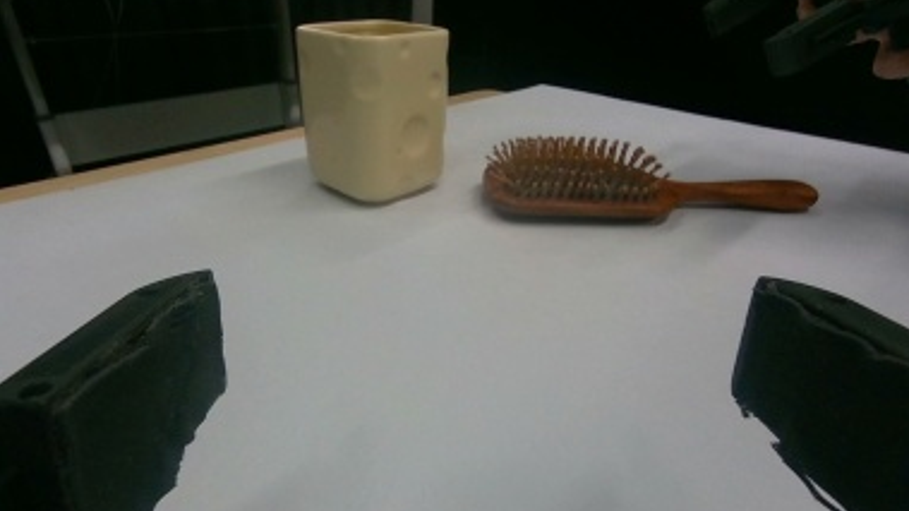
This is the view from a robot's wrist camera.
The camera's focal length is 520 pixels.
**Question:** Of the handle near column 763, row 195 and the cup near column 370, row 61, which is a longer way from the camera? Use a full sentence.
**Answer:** When the handle near column 763, row 195 and the cup near column 370, row 61 are compared by camera distance, the farther is the handle.

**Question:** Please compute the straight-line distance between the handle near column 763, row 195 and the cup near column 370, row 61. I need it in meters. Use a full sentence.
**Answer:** The handle near column 763, row 195 and the cup near column 370, row 61 are 0.288 m apart.

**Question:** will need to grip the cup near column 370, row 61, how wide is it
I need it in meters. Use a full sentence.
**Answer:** To grasp the cup near column 370, row 61, the gripper must open about 0.099 m.

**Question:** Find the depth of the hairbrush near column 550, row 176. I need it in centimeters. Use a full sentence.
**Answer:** The hairbrush near column 550, row 176 is at a depth of 35.3 cm.

